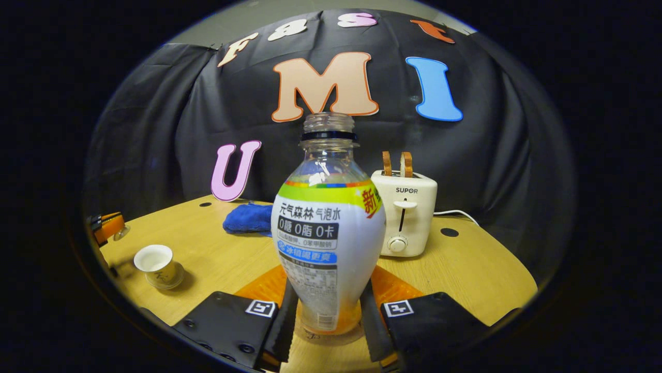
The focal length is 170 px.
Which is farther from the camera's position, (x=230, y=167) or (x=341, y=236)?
(x=230, y=167)

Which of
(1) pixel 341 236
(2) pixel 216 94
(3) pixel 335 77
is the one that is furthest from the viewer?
(2) pixel 216 94

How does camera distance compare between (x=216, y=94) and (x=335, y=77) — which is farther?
(x=216, y=94)

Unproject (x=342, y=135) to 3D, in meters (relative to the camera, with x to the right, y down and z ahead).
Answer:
(0.005, -0.029, 0.074)

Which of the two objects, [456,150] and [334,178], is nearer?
[334,178]

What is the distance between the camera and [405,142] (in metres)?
0.465

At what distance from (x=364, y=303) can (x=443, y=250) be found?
0.308 meters

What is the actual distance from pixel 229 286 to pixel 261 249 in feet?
0.438

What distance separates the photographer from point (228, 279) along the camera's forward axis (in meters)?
0.202

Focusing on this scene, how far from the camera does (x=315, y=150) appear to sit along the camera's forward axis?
7.6 cm

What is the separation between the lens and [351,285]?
70mm

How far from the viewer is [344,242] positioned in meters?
0.060

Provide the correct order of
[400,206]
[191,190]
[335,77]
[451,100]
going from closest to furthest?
[400,206]
[451,100]
[335,77]
[191,190]

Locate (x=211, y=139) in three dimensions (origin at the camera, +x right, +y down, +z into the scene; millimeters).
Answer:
(-695, -339, 746)

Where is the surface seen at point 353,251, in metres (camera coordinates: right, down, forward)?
(0.009, 0.027, 0.062)

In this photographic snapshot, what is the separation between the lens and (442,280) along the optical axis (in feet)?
0.625

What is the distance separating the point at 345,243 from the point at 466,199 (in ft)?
1.865

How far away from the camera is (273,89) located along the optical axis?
22.19 inches

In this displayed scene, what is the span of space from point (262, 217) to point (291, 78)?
612 mm

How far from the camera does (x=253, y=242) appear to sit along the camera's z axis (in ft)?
1.104

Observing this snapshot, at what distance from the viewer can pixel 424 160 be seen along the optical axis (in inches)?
17.79

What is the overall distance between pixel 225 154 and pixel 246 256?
26.37 inches

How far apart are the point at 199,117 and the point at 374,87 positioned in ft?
3.573
